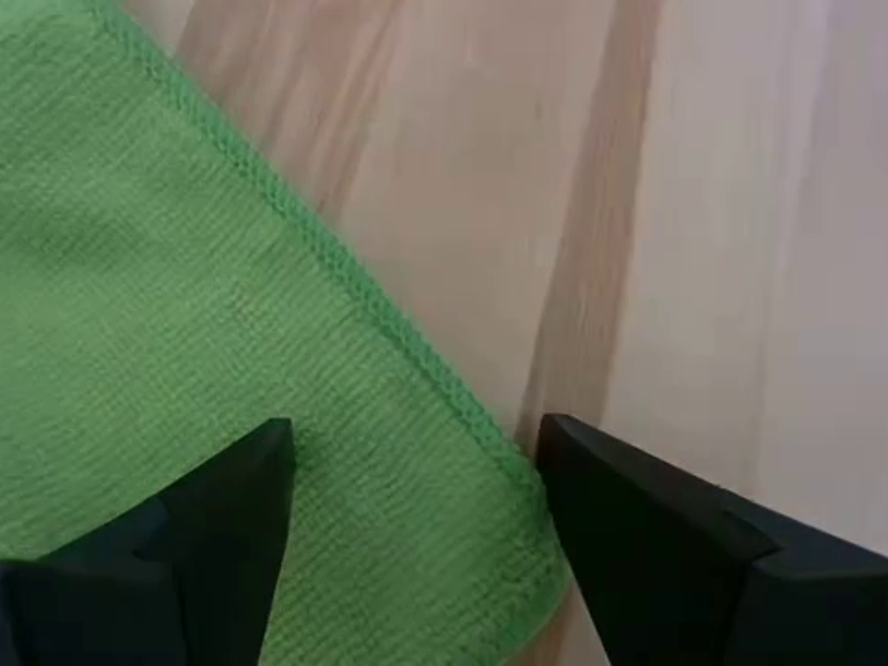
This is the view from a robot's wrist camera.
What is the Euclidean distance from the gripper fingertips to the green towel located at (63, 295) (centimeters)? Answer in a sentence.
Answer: The straight-line distance between the gripper tips and the green towel located at (63, 295) is 7.1 cm.
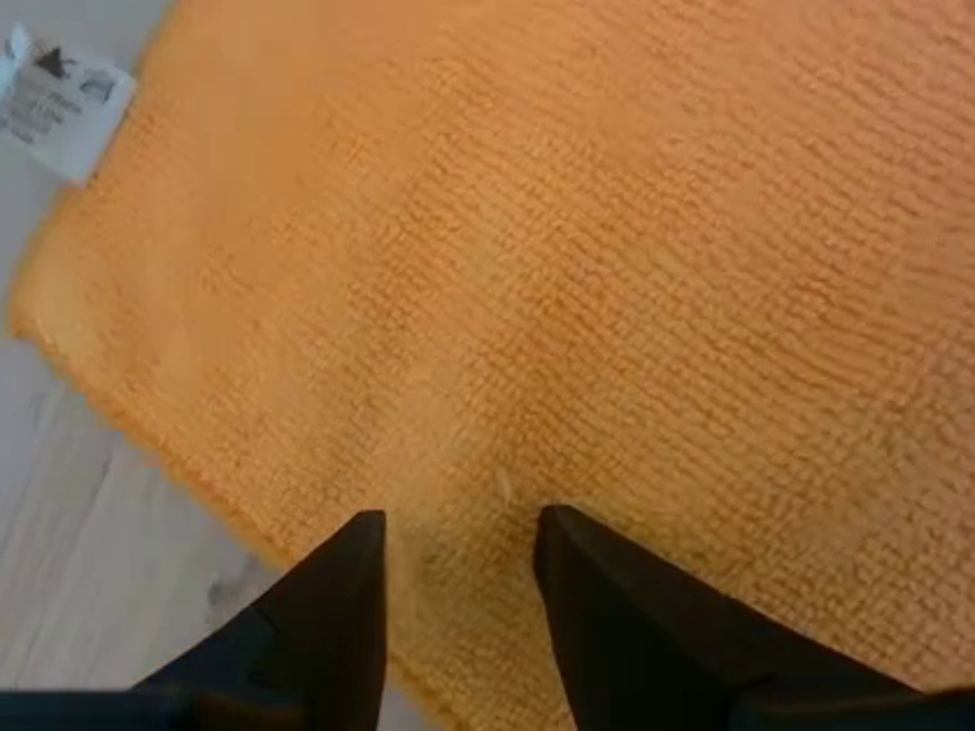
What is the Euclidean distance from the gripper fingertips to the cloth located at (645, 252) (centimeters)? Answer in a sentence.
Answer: The straight-line distance between the gripper tips and the cloth located at (645, 252) is 4.9 cm.
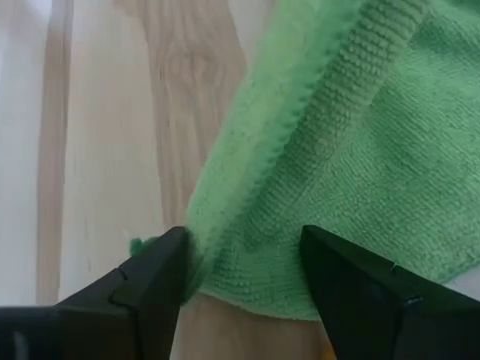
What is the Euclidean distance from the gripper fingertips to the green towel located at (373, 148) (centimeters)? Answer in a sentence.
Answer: The straight-line distance between the gripper tips and the green towel located at (373, 148) is 5.9 cm.
